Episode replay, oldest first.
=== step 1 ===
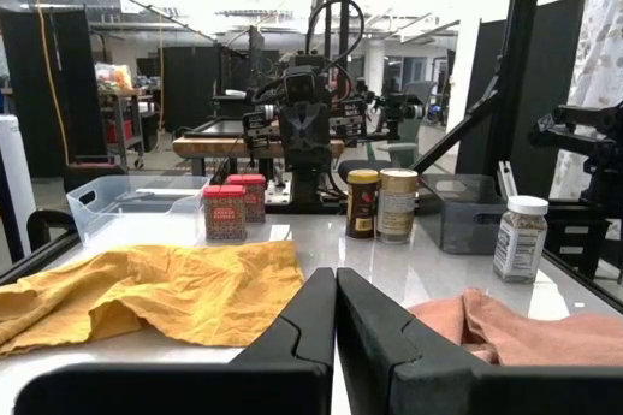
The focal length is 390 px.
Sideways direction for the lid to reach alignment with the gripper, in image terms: left.
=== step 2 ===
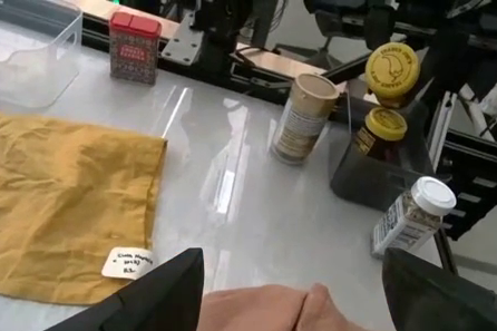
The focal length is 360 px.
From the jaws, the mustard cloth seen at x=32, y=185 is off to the left as seen in the photo.
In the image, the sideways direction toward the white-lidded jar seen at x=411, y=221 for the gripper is right.
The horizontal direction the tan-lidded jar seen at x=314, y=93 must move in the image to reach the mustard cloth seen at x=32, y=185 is left.
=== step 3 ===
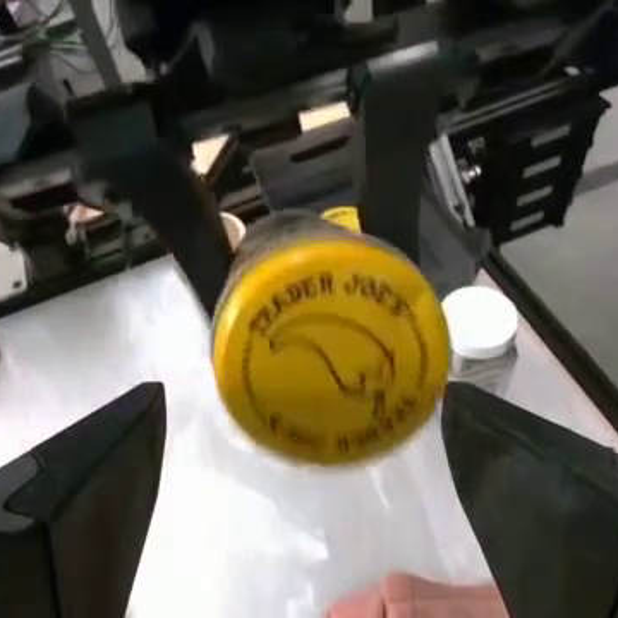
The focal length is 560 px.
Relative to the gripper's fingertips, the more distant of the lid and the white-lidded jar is the white-lidded jar.
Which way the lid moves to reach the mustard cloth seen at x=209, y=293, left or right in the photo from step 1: left.
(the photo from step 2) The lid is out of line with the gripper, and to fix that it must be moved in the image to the left.
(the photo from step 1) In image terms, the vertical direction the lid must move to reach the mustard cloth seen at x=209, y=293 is down.
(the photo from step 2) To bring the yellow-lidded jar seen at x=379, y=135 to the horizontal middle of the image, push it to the left.
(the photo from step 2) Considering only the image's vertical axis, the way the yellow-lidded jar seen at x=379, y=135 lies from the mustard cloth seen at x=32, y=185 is up.
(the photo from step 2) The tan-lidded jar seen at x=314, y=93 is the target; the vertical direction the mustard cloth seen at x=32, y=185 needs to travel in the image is up.
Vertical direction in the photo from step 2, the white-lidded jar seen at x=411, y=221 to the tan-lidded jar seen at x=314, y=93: up.
